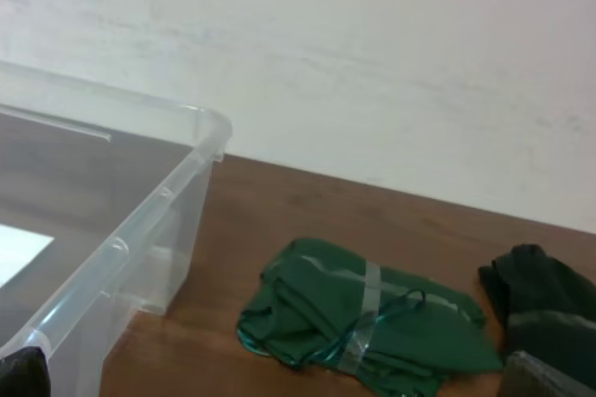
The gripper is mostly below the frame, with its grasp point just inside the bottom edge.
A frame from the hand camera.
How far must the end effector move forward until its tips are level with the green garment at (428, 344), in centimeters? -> about 17.5 cm
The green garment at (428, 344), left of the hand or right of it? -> right
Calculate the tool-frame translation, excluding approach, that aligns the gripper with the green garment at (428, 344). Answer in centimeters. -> 10.4 cm to the right, 13.3 cm down
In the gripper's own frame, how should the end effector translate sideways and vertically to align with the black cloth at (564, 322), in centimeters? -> 23.4 cm to the right, 15.7 cm down
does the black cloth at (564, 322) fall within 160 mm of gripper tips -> no
